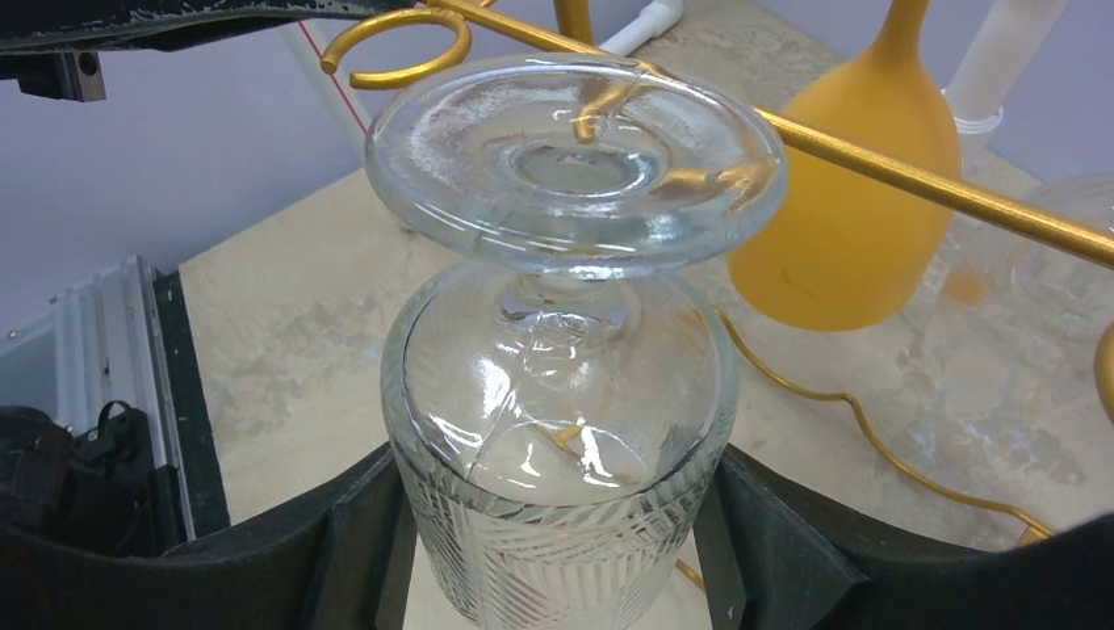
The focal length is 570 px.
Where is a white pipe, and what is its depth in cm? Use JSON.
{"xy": [972, 95], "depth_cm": 26.6}
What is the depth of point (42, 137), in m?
0.481
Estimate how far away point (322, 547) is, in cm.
7.5
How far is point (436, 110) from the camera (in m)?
0.088
